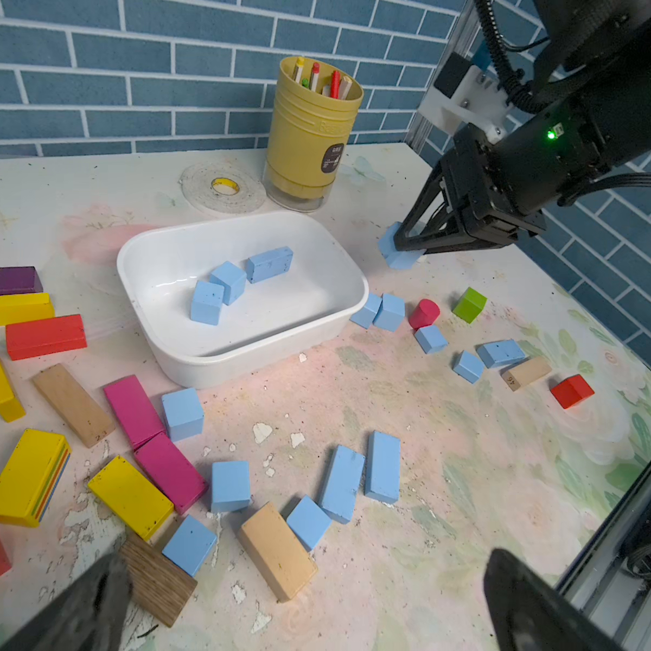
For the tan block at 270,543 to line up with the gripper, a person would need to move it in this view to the right.
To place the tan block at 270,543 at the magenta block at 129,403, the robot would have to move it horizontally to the left in the image.
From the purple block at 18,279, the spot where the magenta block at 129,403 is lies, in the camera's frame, 11.6 cm to the right, 10.5 cm down and 2.4 cm back.
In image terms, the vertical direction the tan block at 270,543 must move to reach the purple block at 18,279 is up.
